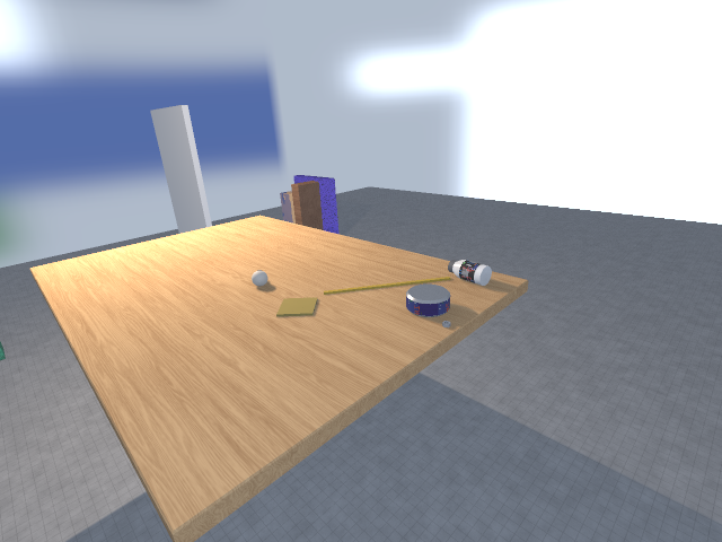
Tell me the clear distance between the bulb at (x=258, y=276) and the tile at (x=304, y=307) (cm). 9.9
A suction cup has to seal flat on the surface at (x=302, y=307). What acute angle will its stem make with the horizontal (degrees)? 89
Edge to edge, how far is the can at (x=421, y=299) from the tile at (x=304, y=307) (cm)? 18.5
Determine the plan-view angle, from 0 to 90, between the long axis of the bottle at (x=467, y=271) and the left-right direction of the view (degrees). 51
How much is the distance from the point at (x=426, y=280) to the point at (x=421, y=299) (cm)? 16.5
